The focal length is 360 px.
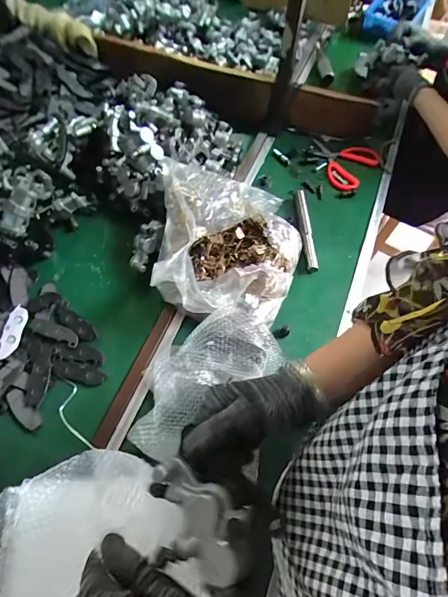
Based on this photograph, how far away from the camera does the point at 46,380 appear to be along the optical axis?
1.818 ft

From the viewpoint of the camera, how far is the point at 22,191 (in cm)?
58.1

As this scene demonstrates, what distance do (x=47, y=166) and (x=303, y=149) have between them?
534 millimetres

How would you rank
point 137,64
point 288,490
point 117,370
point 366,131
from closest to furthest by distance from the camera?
point 288,490 < point 117,370 < point 366,131 < point 137,64

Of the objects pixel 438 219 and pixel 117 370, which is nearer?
pixel 117 370

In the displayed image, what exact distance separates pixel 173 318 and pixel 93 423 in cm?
19.5

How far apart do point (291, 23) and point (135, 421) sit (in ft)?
2.52

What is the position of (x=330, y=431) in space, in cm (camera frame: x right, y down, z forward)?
(8.1, 10.1, 27.6)

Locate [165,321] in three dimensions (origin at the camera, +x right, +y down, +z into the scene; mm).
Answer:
(-96, 38, 595)

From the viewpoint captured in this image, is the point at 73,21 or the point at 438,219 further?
the point at 438,219

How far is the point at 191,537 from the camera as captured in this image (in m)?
0.27

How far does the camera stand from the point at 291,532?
0.968ft

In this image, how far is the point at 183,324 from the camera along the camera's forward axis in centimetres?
60.8

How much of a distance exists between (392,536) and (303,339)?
16.49 inches

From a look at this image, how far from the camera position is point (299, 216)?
2.361ft

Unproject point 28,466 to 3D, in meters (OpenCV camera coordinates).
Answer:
(-0.269, 0.232, 0.501)

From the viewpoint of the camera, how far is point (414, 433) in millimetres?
194

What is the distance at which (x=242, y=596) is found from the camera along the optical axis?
260mm

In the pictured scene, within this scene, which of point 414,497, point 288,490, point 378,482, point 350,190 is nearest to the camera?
point 414,497

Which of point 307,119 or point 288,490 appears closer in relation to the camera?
point 288,490

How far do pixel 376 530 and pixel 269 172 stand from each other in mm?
701

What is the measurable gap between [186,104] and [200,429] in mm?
658

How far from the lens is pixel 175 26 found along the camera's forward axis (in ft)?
3.23
